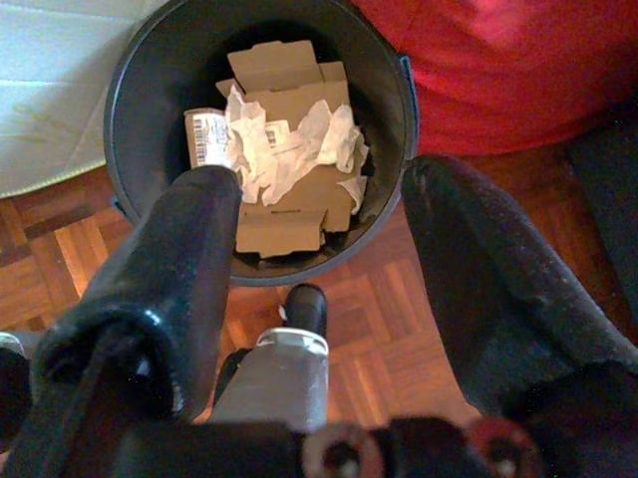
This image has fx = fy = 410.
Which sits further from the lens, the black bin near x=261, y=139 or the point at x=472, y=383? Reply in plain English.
Probably the black bin near x=261, y=139.
